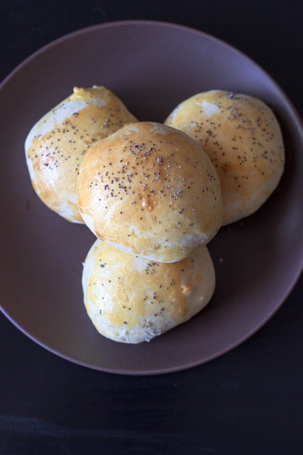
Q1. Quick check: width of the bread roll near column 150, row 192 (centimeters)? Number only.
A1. 9.7

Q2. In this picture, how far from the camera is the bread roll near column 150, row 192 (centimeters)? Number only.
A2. 43.0

